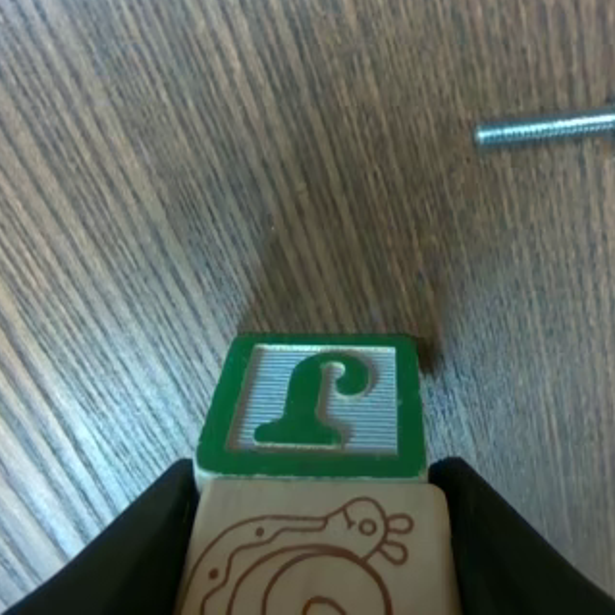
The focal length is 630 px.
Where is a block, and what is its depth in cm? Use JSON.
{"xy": [307, 546], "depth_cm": 7.0}
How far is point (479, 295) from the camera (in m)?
0.098
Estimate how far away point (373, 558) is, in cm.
6.9
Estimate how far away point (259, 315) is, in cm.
10.2
